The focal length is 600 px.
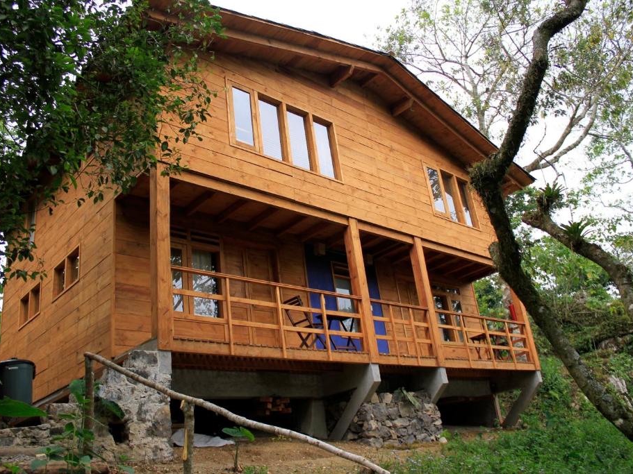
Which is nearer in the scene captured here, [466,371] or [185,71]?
[185,71]

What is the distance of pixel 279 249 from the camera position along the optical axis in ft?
41.9

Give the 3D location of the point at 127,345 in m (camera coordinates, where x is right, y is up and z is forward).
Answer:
(-3.05, -1.75, 9.73)

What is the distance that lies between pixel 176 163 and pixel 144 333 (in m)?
2.91

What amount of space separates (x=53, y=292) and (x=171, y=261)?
10.0 feet

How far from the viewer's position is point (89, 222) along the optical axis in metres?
11.4

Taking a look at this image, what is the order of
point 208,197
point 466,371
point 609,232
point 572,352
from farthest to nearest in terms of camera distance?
point 609,232 → point 466,371 → point 208,197 → point 572,352

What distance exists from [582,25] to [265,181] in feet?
62.8

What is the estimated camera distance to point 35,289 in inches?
534

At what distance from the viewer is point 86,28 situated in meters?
6.72

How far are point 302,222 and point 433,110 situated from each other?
5.78m

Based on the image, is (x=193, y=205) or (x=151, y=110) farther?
(x=193, y=205)

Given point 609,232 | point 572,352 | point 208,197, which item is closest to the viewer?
point 572,352

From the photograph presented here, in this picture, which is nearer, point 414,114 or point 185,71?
point 185,71

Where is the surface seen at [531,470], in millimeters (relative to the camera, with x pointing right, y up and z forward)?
(2971, -3219, 8254)

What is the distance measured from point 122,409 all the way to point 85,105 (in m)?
4.06

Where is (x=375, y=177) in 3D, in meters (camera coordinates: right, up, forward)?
(1.35, 1.36, 13.68)

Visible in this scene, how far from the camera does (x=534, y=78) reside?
7887mm

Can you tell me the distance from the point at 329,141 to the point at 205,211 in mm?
3466

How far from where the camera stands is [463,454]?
9.36 m

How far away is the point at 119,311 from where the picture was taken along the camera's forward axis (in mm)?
9821

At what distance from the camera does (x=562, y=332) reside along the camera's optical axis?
8287mm

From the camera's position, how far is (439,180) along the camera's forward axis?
52.3ft
